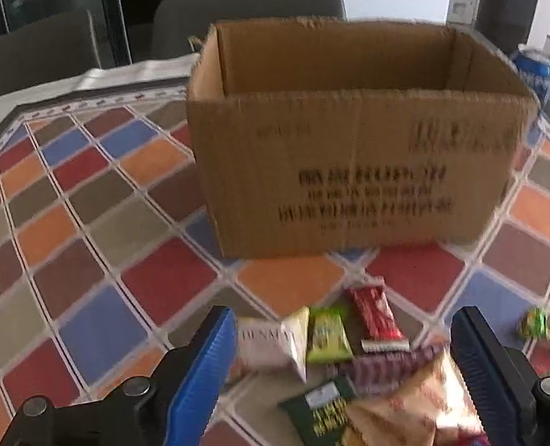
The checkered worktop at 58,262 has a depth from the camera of 0.332m.
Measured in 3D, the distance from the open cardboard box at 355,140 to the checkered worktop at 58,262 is 0.300m.
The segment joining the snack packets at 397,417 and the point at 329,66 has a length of 0.296m.
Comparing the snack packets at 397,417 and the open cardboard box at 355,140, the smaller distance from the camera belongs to the snack packets.
